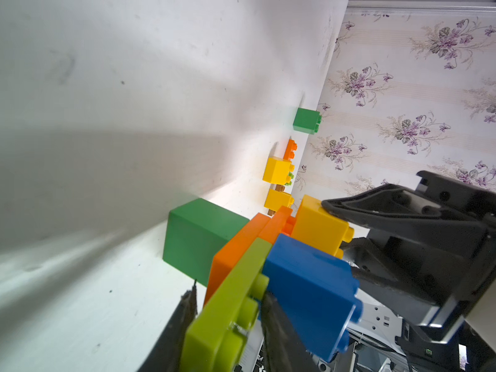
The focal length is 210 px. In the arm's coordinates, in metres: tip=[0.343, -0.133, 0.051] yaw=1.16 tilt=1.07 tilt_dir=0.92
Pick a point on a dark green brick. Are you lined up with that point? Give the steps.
Dark green brick: pixel (196, 238)
Going straight down, the gripper lands at: (151, 252)
Gap right in the picture ~ 0.016 m
Gap up in the picture ~ 0.005 m
Picture right, in the arm's axes = (cos(yaw), sin(yaw)) = (cos(1.16), sin(1.16)) = (0.399, 0.917)
Picture up, in the arm's axes = (-sin(yaw), cos(yaw)) = (-0.917, 0.399)
Move = gap right * picture right + gap up * picture up = 0.016 * (0.399, 0.917) + 0.005 * (-0.917, 0.399) = (0.002, 0.017) m
Goal = tip + move = (0.343, -0.133) + (0.002, 0.017) = (0.345, -0.116) m
Distance to move = sqrt(0.002**2 + 0.017**2) = 0.017 m
Lined up (within 0.02 m)? 0.017 < 0.02, so yes
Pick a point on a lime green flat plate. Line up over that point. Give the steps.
Lime green flat plate: pixel (225, 322)
Going straight down, the gripper lands at: (151, 252)
Gap right in the picture ~ -0.017 m, ignoring height (the point only appears right of the landing spot because of the viewpoint)
Gap up in the picture ~ 0.032 m, ignoring height (the point only appears below the landing spot because of the viewpoint)
Picture right, in the arm's axes = (cos(yaw), sin(yaw)) = (cos(1.16), sin(1.16)) = (0.399, 0.917)
Picture up, in the arm's axes = (-sin(yaw), cos(yaw)) = (-0.917, 0.399)
Move = gap right * picture right + gap up * picture up = -0.017 * (0.399, 0.917) + 0.032 * (-0.917, 0.399) = (-0.036, -0.003) m
Goal = tip + move = (0.343, -0.133) + (-0.036, -0.003) = (0.307, -0.136) m
Distance to move = sqrt((-0.036)**2 + (-0.003)**2) = 0.036 m
Lined up before moving (within 0.02 m)? 0.036 >= 0.02, so no
